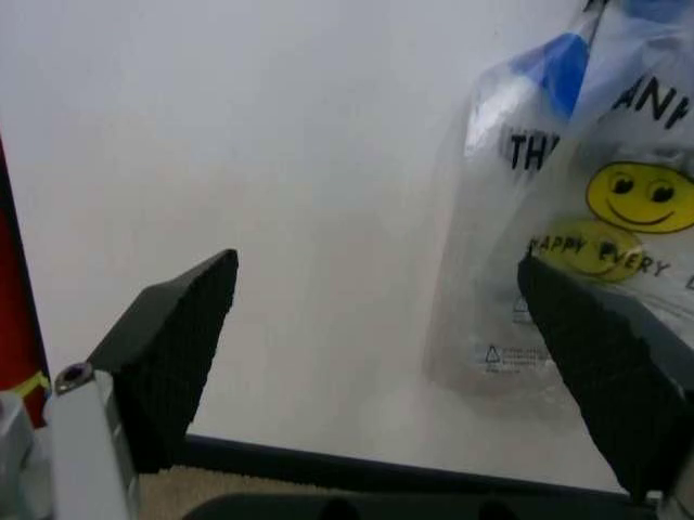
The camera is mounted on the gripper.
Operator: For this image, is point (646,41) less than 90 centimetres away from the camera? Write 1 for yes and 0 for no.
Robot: 1
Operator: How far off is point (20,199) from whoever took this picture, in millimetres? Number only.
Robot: 541
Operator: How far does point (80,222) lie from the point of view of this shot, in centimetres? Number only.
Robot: 54.3
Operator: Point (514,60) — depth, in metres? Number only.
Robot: 0.446
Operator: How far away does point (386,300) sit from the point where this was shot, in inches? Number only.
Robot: 21.8
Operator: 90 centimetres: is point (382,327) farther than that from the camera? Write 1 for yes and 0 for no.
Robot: 0
